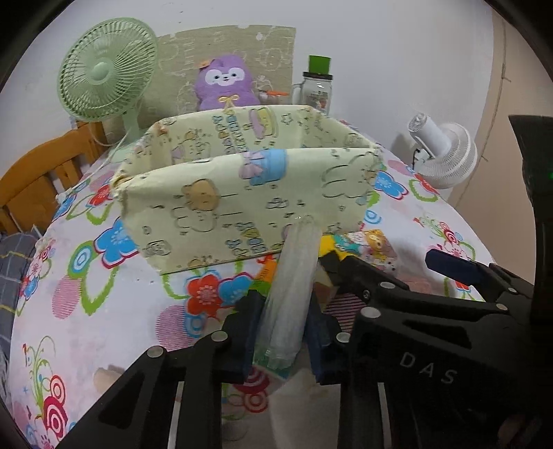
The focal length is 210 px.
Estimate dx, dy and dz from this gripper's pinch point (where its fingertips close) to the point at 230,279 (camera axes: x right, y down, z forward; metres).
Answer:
(-0.040, -0.003, 0.042)

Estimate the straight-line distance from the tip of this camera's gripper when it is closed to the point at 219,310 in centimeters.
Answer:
5.4

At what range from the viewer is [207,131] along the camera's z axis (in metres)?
0.217

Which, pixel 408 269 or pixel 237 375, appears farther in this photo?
pixel 408 269

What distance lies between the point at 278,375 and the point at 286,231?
105 millimetres

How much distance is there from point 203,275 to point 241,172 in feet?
0.328

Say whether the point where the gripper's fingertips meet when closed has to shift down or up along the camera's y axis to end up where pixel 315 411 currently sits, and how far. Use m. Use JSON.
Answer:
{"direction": "down", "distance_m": 0.056}

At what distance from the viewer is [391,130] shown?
652 mm

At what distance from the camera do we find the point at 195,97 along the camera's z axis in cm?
44.4

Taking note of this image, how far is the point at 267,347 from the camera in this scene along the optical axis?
99 mm

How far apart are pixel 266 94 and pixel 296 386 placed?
0.550 m

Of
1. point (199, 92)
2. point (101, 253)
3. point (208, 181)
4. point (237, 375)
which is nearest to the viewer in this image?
point (237, 375)

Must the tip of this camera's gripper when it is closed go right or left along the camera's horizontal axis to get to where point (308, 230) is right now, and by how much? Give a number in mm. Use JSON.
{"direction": "right", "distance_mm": 22}

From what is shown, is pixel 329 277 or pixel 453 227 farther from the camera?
pixel 453 227

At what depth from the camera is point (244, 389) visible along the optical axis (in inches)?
4.50

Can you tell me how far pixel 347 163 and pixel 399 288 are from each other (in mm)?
90

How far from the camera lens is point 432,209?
0.852 feet

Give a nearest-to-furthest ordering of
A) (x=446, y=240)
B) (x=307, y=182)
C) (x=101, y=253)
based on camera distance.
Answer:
(x=307, y=182) < (x=101, y=253) < (x=446, y=240)

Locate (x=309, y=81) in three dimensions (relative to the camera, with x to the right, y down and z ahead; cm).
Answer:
(7.1, -37.0, 38.6)

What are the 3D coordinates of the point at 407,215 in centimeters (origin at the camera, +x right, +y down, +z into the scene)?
(17.0, -3.5, 24.4)

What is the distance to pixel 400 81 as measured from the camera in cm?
50.0

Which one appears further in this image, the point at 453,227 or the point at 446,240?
the point at 453,227

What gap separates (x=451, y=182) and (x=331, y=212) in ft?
2.208

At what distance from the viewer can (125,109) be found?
270 millimetres

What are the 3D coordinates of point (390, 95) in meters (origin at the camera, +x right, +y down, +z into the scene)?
(0.394, -0.517, 0.542)

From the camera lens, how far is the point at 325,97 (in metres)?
0.410

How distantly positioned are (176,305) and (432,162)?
0.819 metres
